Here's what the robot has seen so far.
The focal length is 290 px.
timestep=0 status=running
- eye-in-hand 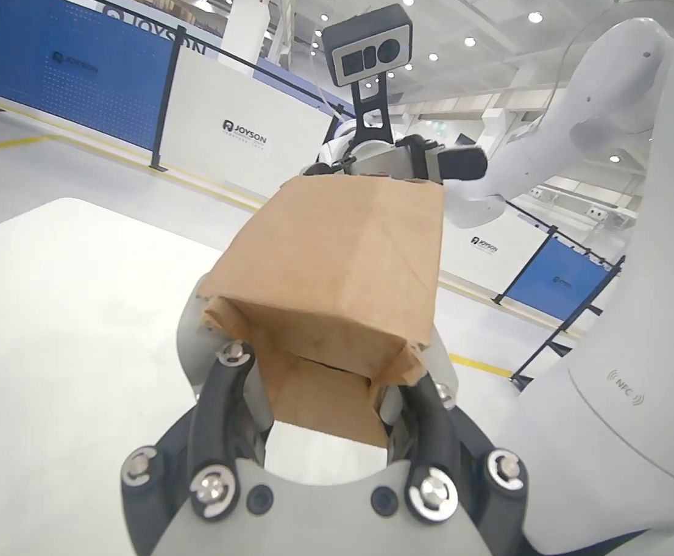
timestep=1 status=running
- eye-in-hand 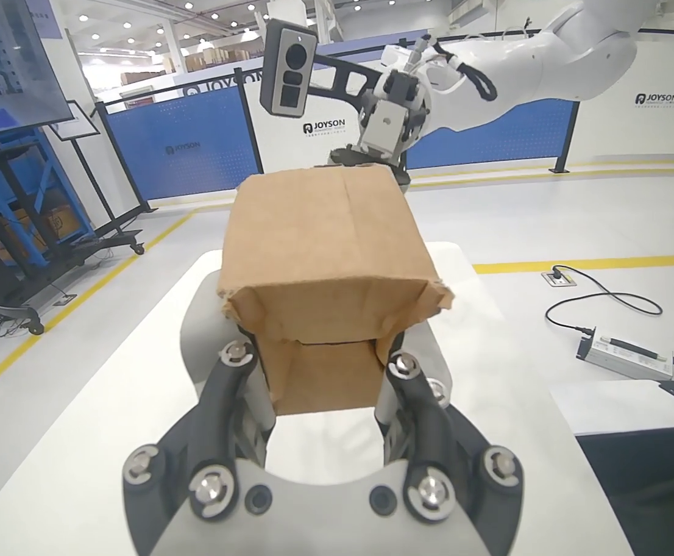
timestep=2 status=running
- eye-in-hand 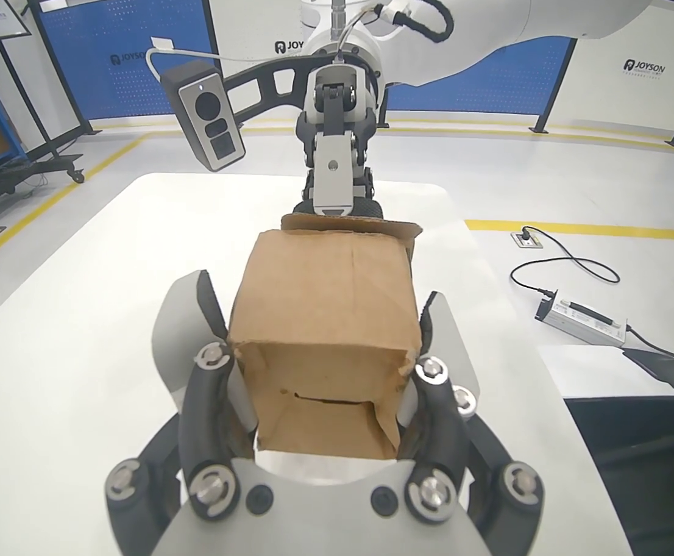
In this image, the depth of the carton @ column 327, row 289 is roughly 0.10 meters.
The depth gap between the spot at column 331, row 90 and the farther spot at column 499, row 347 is 0.12 meters.
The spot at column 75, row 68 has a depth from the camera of 2.45 meters.
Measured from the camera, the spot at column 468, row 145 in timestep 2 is 2.49 meters away.
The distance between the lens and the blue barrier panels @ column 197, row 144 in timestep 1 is 2.96 meters.
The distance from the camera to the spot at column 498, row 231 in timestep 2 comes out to 1.57 meters.
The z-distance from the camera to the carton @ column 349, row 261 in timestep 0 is 0.09 meters.
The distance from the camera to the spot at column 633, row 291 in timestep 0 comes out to 0.29 meters.
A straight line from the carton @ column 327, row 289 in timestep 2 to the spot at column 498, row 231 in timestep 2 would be 1.72 meters long.
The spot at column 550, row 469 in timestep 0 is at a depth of 0.31 meters.
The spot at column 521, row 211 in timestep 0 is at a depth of 3.58 meters.
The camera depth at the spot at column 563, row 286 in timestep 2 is 1.26 meters.
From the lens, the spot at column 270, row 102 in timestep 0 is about 2.61 meters away.
